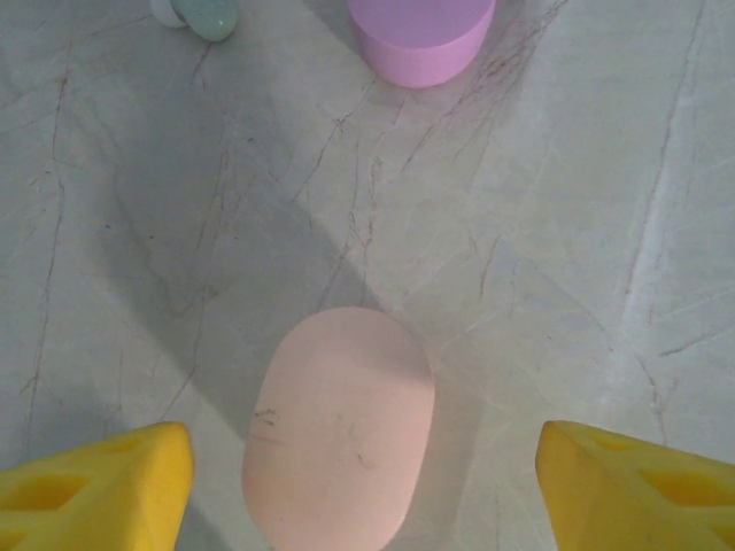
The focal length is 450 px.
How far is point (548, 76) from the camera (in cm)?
13.1
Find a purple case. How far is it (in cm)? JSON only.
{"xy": [422, 40], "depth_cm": 11.3}
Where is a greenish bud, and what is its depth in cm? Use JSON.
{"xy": [207, 17], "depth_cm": 13.4}
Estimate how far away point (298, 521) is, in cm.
10.1
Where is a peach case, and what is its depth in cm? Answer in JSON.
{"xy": [339, 431], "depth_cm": 10.2}
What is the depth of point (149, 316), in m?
0.14
